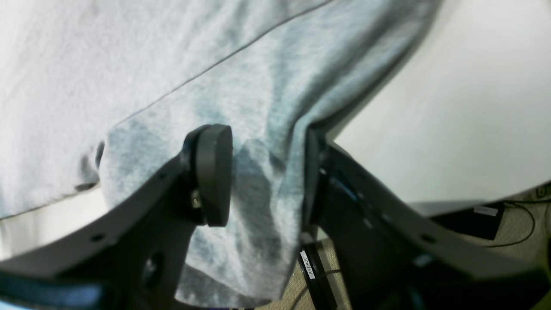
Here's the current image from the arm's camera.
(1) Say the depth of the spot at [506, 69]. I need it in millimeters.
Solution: 83 mm
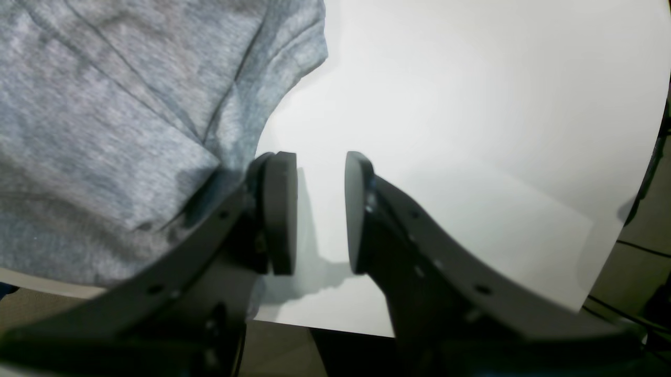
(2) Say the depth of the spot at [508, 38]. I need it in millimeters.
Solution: 197 mm
